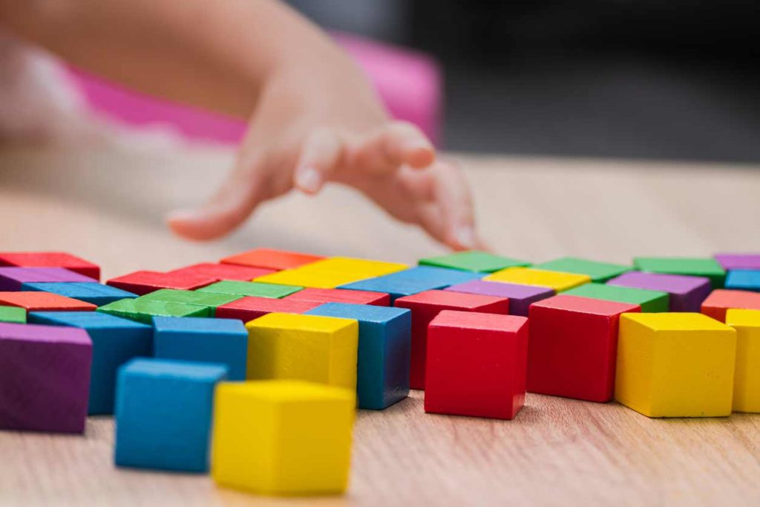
Is the lime green block at (473, 262) nearer the camera than the blue cube at (104, 348) is? -> No.
What's the camera depth reading for the yellow cube at (283, 437)? Answer in centimeters. -> 42.3 cm.
Depth estimate for the red rectangular block at (431, 310), please. Answer in centimeters. -> 52.3 cm.
Give me the range from the camera to the point at (622, 430). Answer in centimeters. -> 49.3 cm.
What depth does the camera see the point at (221, 345) at? Answer in centimeters. -> 47.0 cm.
